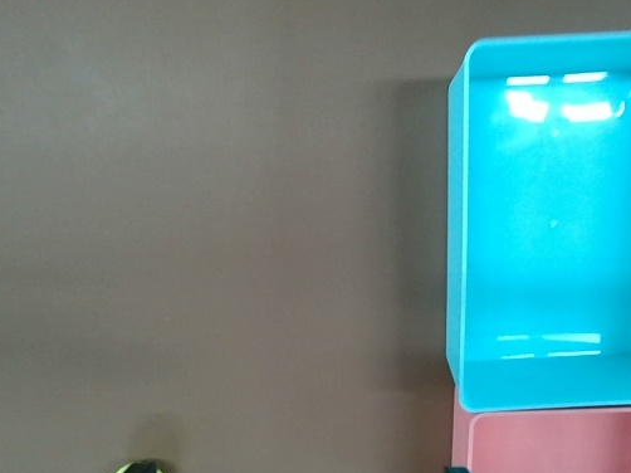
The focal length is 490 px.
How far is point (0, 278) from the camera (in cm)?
52.4
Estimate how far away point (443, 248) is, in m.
0.52
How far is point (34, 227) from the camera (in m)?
0.51
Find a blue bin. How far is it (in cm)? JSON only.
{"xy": [591, 150], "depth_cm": 49.3}
